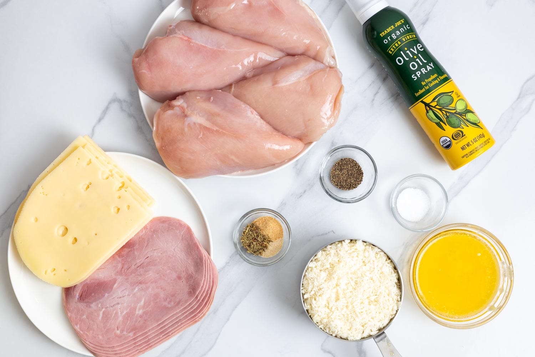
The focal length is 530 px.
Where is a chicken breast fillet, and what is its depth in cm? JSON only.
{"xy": [196, 60], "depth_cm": 49.8}
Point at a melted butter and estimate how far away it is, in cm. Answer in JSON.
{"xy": [456, 274], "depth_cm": 54.0}
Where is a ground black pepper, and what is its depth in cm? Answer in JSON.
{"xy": [346, 174], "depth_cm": 54.8}
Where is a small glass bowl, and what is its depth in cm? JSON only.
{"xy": [500, 290], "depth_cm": 54.2}
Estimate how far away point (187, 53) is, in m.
0.49
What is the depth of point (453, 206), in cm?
56.5
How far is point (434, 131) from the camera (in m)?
0.53
